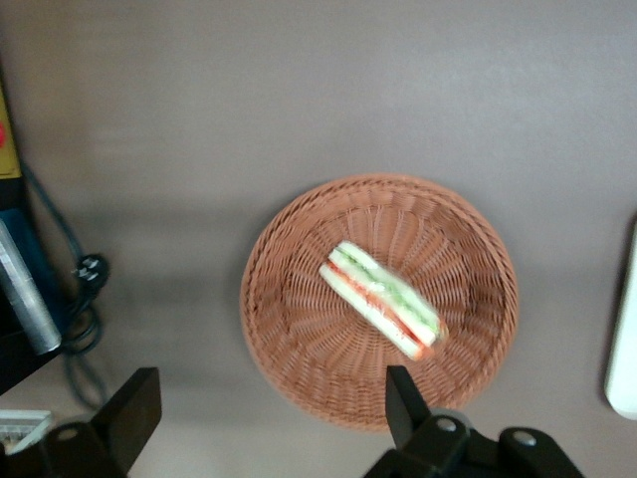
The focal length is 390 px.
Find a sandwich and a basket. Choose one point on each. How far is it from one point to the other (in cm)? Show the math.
Sandwich: at (383, 299), depth ≈ 37.3 cm
Basket: at (274, 249), depth ≈ 41.1 cm
Offset across the image ≈ 12.0 cm
Depth offset = 41.1 − 37.3 = 3.8 cm
Total distance = √(offset across the image² + depth offset²) = √(12.0² + 3.8²) = 12.6 cm
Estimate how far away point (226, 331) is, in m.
0.488
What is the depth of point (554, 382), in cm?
47.4
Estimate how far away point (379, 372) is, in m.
0.468
